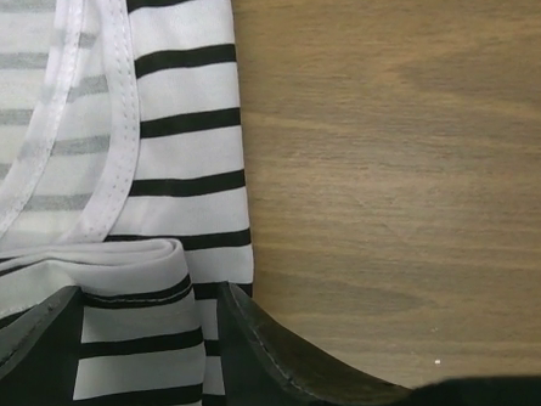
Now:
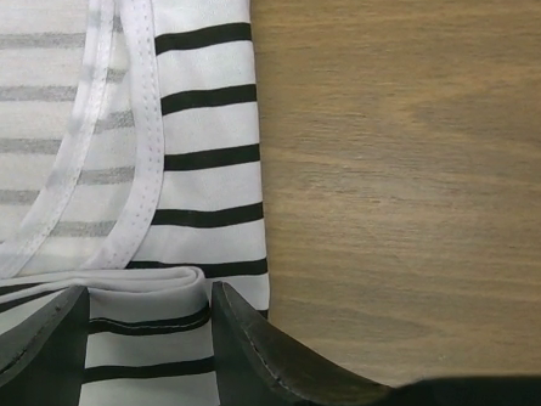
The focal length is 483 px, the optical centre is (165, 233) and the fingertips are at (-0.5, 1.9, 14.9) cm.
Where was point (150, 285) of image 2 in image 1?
[128, 258]
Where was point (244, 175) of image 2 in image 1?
[224, 141]
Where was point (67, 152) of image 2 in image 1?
[39, 122]
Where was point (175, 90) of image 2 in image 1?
[149, 51]
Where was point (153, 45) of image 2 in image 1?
[125, 3]
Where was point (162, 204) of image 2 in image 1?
[139, 174]
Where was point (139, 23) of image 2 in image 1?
out of view
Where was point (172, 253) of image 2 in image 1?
[150, 225]
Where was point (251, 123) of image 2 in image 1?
[230, 85]
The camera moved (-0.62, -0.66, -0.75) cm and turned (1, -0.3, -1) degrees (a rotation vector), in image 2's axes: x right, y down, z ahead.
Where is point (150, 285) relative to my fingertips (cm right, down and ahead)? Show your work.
In image 1: (128, 258)
Lens distortion: small
Corrected for the turn = (128, 258) rotated by (-1, 0.3, 1) degrees = (130, 266)
Parallax in x = 130 - 150 = -20 px
Pixels from centre = 130 - 165 = -35 px
Depth = (focal length * move right - pixels from centre * move ahead) / parallax = (483 * (-0.62) - (-35) * (-0.75)) / (-20) = (-299.46 - 26.25) / (-20) = -325.71 / (-20) = 16.3 cm
Right of the camera = (x - centre x) * depth / focal length = (150 - 165) * 16.3 / 483 = -0.5 cm
Down from the camera = (y - centre y) * depth / focal length = (285 - 233) * 16.3 / 483 = 1.8 cm
From the fingertips = (right, down, depth) - fingertips = (-0.5, 1.8, 16.3) - (-0.5, 1.9, 14.9) = (0.0, -0.1, 1.4) cm
Between the fingers? maybe
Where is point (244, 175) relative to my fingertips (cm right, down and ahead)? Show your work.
In image 1: (224, 141)
Lens distortion: small
Corrected for the turn = (224, 141) rotated by (-1, 0.3, 1) degrees = (228, 151)
Parallax in y = 151 - 175 = -24 px
Pixels from centre = 151 - 233 = -82 px
Depth = (focal length * move down - pixels from centre * move ahead) / parallax = (483 * (-0.66) - (-82) * (-0.75)) / (-24) = (-318.78 - 61.5) / (-24) = -380.28 / (-24) = 15.8 cm
Right of the camera = (x - centre x) * depth / focal length = (244 - 165) * 15.8 / 483 = 2.6 cm
Down from the camera = (y - centre y) * depth / focal length = (175 - 233) * 15.8 / 483 = -1.9 cm
From the fingertips = (right, down, depth) - fingertips = (2.6, -1.9, 15.8) - (-0.5, 1.9, 14.9) = (3.1, -3.8, 0.9) cm
Between the fingers? no
